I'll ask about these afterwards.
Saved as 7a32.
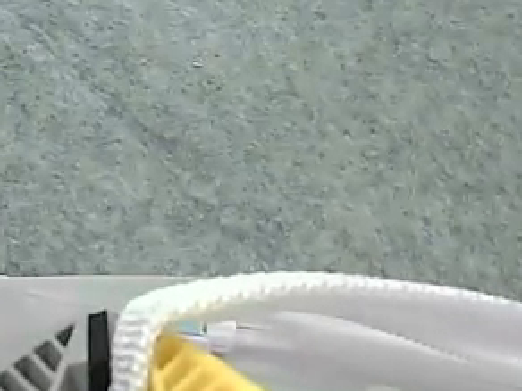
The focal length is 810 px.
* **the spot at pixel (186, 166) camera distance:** 36.2cm
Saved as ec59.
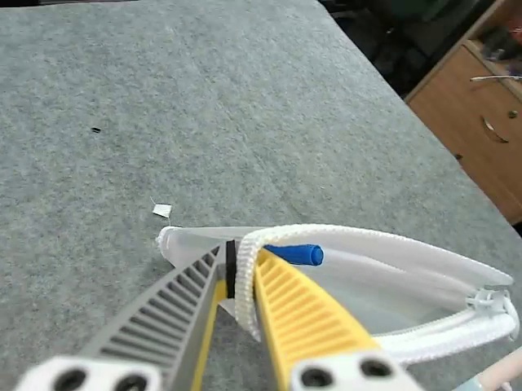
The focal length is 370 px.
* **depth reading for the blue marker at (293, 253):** 14.3cm
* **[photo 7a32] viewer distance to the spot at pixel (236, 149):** 37.7cm
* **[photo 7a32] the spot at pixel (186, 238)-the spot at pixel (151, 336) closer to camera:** the spot at pixel (151, 336)
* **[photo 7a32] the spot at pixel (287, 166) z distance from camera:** 38.4cm
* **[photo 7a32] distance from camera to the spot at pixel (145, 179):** 35.0cm
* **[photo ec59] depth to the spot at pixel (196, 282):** 11.4cm
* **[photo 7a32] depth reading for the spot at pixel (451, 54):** 46.4cm
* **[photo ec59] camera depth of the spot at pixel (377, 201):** 43.0cm
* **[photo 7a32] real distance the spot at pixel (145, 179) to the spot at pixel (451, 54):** 20.2cm
